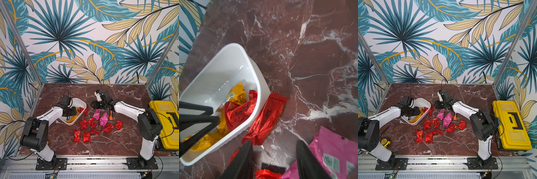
Which way is the red tea bag at [267, 117], left or right of the gripper jaws?
=> left
Estimate how far from the lens the red tea bag at [267, 117] is. I need it in centimeters.
=> ~17.9 centimeters
